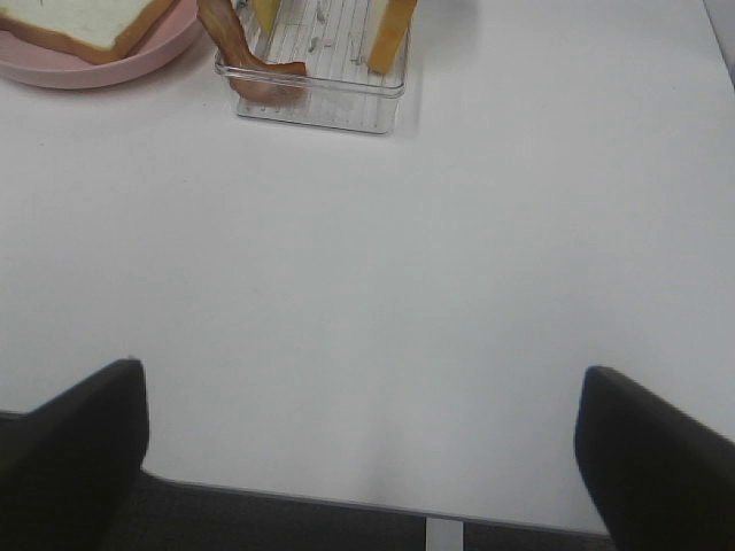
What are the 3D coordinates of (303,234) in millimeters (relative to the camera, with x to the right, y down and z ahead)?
(-43, -13, 383)

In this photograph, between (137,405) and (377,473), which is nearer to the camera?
(137,405)

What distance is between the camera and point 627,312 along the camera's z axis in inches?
14.48

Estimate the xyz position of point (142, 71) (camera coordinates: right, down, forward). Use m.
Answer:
(-0.168, -0.136, 0.432)

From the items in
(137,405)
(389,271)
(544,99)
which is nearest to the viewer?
(137,405)

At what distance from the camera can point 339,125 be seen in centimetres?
42.8

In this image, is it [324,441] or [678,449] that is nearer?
[678,449]

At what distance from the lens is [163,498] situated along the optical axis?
297mm

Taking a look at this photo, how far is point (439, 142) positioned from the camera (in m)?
0.433

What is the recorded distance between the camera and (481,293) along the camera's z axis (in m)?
0.368

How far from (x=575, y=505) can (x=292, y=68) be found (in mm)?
351

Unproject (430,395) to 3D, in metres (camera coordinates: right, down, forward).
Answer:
(0.036, 0.082, 0.331)

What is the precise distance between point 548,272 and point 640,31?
281 mm

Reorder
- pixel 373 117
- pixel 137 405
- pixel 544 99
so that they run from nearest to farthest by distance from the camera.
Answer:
1. pixel 137 405
2. pixel 373 117
3. pixel 544 99

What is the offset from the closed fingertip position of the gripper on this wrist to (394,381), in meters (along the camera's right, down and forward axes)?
(0.015, 0.043, 0.213)

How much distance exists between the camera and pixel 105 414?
10.0cm

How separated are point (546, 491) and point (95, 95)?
40.7 cm

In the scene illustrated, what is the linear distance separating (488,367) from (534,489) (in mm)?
69

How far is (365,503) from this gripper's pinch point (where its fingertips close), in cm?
20.4

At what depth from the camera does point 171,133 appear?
0.421 meters

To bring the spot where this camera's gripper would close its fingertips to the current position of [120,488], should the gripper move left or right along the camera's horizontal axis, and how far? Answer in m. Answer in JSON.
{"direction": "left", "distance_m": 0.046}

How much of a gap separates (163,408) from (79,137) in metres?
0.215

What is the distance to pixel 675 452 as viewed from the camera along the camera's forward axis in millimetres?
89

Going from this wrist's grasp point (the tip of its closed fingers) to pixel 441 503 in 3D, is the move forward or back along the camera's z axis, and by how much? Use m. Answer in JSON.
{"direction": "forward", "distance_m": 0.182}

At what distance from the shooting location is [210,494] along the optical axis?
0.985ft

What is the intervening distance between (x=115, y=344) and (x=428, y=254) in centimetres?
19.9

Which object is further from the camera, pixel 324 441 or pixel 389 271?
pixel 389 271
